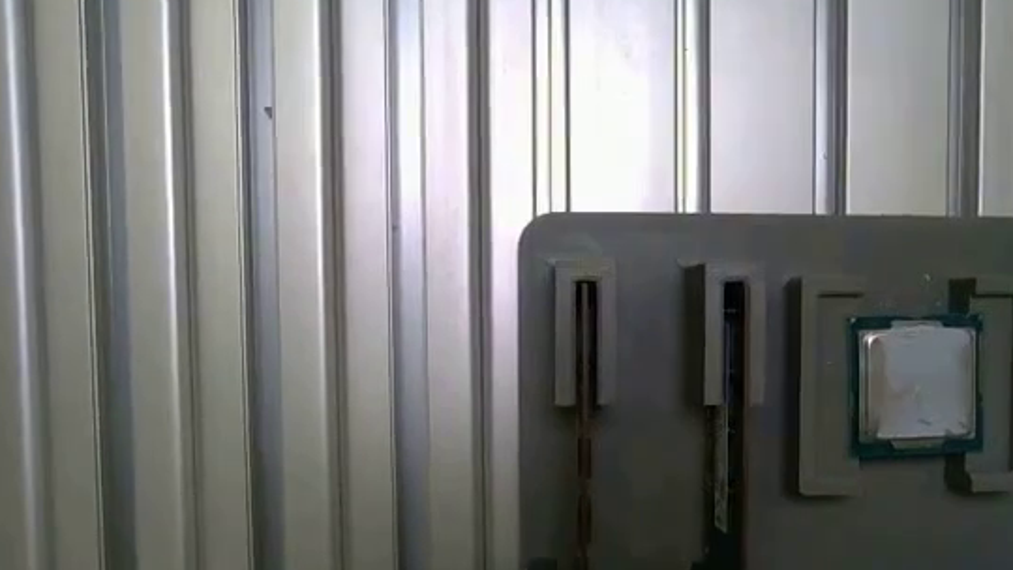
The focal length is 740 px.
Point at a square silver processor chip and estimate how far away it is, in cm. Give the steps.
Location: (916, 360)
Edges: (917, 321), (917, 447)
Size in pixels = 447 - 321 = 126 px
Real size ≈ 3.3 cm
Distance from the camera = focal length × real size / size in pixels = 740 × 3.3 / 126 = 19.4 cm
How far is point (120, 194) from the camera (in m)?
0.198
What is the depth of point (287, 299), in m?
0.201
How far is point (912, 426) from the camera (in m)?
0.193
